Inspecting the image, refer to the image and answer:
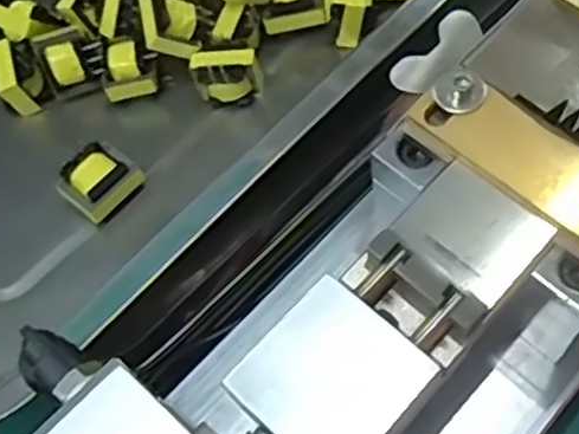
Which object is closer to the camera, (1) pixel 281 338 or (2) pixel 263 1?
(1) pixel 281 338

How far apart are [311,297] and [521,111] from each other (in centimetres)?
8.6

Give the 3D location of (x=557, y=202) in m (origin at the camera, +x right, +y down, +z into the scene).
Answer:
(0.075, -0.004, 0.212)

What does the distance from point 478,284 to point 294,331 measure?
2.05 inches

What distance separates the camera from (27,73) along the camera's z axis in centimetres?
31.6

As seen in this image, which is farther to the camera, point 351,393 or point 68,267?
point 68,267

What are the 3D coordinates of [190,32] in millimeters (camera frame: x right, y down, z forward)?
(-38, -71, 304)

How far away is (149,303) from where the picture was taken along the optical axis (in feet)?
0.973

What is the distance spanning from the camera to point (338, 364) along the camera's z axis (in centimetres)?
19.8

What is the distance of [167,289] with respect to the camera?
303 millimetres

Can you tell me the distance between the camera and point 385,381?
195mm

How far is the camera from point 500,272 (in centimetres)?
21.0

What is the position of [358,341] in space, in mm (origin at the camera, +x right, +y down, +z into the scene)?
(18, 32, 200)

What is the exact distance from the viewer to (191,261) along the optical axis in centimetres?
31.0

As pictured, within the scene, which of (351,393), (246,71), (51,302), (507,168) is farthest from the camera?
(246,71)

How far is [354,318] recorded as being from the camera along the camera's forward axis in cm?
20.2

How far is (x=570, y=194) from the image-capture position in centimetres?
21.3

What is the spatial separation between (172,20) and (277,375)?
0.159 meters

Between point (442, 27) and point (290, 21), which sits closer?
point (442, 27)

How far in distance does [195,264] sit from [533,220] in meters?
0.143

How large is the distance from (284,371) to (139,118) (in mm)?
168

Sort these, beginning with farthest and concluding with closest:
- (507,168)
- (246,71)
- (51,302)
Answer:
(246,71) > (51,302) > (507,168)

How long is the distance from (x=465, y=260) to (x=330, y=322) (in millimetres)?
43
